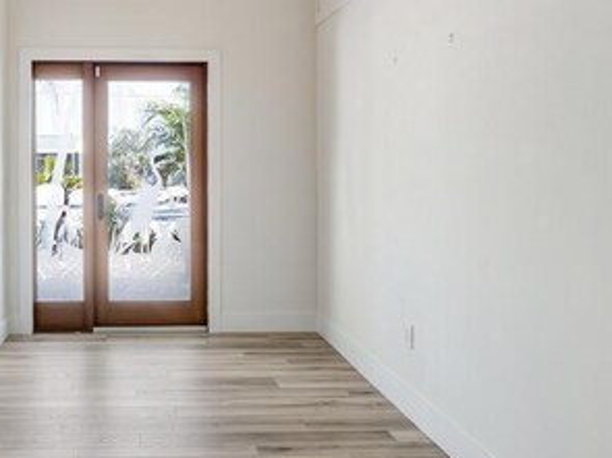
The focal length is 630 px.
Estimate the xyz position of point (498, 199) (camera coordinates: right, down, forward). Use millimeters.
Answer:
(730, -128, 2730)

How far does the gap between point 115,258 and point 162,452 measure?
230 cm

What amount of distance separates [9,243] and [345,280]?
8.34 feet

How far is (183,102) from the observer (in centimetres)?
490

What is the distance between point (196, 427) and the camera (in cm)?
325

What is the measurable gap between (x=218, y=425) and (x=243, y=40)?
9.60ft

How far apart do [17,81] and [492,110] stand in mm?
3470

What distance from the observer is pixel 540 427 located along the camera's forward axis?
2.56m

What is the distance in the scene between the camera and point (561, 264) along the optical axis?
2.39 metres

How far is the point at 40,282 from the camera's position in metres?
4.78

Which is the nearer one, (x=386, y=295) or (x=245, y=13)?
(x=386, y=295)

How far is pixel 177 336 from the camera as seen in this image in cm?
491

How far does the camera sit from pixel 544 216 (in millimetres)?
2462

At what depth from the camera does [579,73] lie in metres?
2.23

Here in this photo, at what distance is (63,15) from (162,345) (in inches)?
103

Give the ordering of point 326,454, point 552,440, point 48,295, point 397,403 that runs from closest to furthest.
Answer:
point 552,440
point 326,454
point 397,403
point 48,295

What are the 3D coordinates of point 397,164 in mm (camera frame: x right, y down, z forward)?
(476, -365, 3673)

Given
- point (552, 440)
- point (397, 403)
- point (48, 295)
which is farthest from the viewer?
point (48, 295)

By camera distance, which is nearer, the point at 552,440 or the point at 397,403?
the point at 552,440

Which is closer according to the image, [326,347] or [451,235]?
[451,235]

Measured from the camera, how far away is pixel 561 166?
2356mm

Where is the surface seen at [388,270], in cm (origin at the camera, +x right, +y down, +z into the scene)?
(44, 22, 385)

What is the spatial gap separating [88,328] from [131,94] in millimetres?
1893
